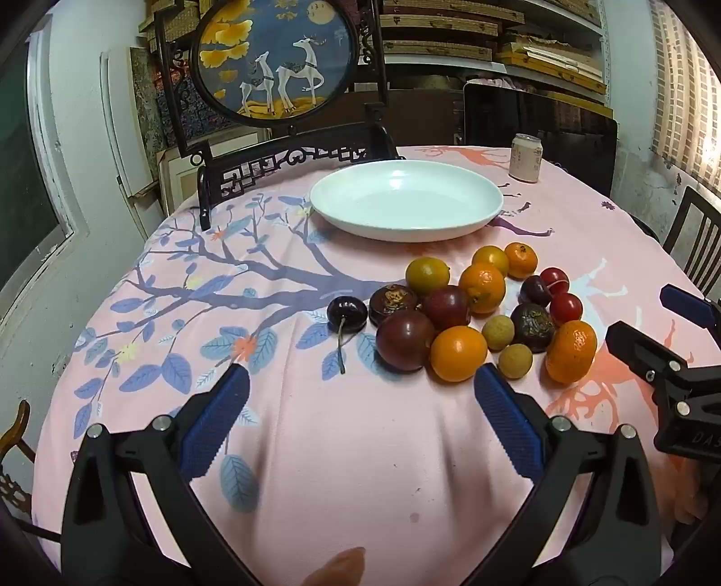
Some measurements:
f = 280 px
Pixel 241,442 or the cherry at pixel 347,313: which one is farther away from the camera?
the cherry at pixel 347,313
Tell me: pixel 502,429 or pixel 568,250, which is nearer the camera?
pixel 502,429
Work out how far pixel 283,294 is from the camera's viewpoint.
approximately 25.1 centimeters
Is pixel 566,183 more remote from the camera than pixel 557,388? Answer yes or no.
yes
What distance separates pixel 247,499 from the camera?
approximately 11.6 centimeters
